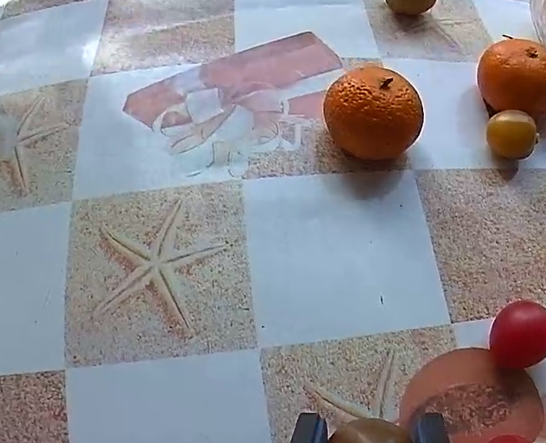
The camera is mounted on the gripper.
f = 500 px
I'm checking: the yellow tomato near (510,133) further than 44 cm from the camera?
no
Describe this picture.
A gripper at the bottom edge holds a small round item over a checkered surface with starfish prints, where orange citrus fruits and small red and yellow tomato-like items are spread out.
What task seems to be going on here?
Picking up small round produce
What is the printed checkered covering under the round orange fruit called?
Tablecloth
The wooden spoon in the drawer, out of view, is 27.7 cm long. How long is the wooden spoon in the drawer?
The wooden spoon is 27.7 cm long.
